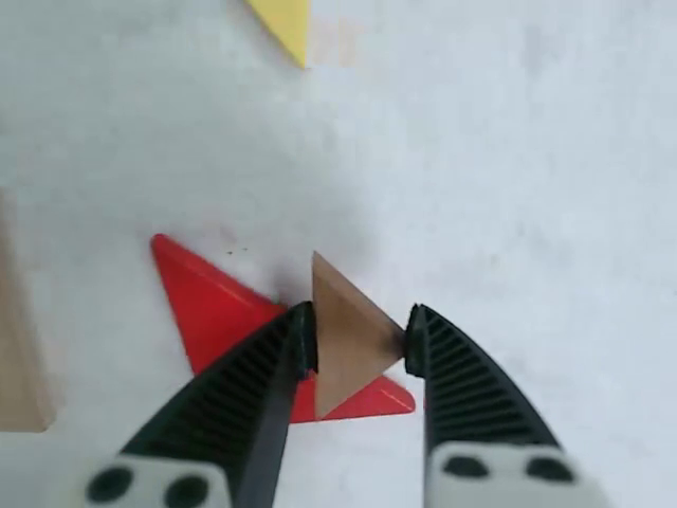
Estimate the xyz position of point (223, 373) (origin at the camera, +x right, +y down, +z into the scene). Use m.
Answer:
(-0.026, 0.025, 0.100)

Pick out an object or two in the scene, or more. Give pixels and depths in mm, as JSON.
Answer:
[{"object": "brown triangle", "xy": [344, 319], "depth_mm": 119}]

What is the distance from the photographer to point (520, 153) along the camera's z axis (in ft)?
0.412

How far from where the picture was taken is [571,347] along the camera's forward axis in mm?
147

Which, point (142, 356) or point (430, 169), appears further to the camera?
point (142, 356)

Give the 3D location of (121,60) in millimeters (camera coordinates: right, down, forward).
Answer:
(-59, -50, 123)

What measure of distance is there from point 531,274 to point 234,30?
10.4 centimetres

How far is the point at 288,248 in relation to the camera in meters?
0.140

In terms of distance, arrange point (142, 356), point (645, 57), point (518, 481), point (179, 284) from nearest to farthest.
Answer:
1. point (518, 481)
2. point (645, 57)
3. point (179, 284)
4. point (142, 356)

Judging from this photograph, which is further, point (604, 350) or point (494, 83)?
point (604, 350)

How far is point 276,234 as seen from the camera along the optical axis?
0.453 ft

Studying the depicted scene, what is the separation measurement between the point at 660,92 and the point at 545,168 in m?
0.032

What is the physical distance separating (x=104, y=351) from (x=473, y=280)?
121 millimetres

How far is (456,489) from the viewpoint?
7.0 centimetres

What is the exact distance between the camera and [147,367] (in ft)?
0.524

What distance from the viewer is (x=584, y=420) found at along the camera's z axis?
0.513ft

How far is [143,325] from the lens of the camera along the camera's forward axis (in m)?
0.153

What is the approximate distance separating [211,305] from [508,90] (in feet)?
0.327
